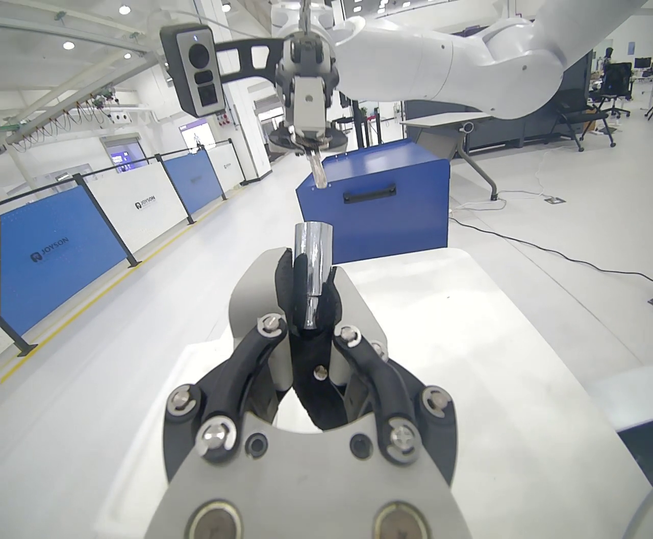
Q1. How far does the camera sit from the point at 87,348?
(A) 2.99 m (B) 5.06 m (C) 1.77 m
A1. C

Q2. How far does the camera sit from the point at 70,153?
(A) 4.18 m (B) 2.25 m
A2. A

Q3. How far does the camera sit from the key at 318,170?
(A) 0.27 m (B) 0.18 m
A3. B

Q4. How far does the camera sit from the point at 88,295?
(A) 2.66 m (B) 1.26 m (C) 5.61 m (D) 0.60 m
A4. A

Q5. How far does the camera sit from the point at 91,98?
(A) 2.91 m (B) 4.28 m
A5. B

